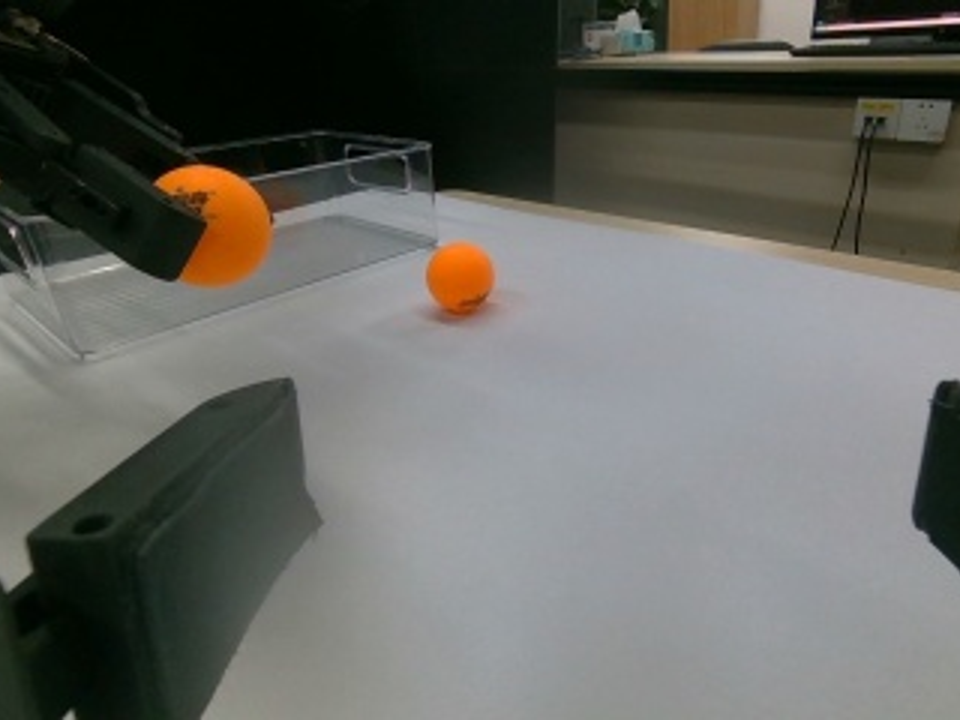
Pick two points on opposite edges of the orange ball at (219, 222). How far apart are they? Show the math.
Actual size: about 3.7 cm
Edges: (205, 167), (234, 280)
Size in pixels = sqrt((234 - 205)^2 + (280 - 167)^2) = 117 px
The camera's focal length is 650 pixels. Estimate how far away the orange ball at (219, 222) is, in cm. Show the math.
Distance from the camera = focal length * actual size / size in pixels = 650 * 3.7 / 117 = 20.6 cm
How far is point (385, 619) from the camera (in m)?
0.186
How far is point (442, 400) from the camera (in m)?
0.295
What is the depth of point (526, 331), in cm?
35.8
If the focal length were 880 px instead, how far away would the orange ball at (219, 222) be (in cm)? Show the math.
Distance from the camera = focal length * actual size / size in pixels = 880 * 3.7 / 117 = 27.8 cm
